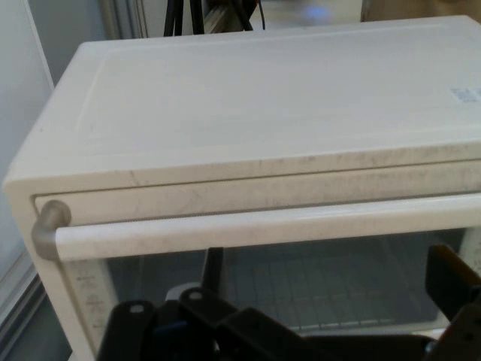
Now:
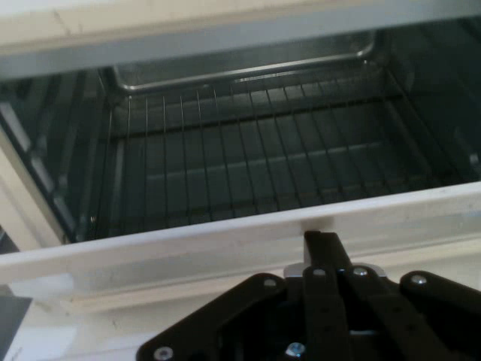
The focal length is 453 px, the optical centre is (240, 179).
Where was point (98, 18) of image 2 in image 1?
[159, 180]
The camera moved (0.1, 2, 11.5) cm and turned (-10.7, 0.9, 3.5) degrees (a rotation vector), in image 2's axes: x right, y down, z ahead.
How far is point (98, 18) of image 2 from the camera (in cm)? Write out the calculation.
Match in image 1: (159, 180)
Lens distortion: small
Corrected for the turn = (159, 180) rotated by (10.7, -0.9, -3.5) degrees = (148, 100)
Shift in y = 100 - 18 = 82 px
Pixels from centre = 100 - 179 = -79 px
Depth = (focal length * move down - pixels from centre * move ahead) / shift = (453 * 2 - (-79) * 11.5) / 82 = (906 - (-908.5)) / 82 = 1814.5 / 82 = 22.1 cm
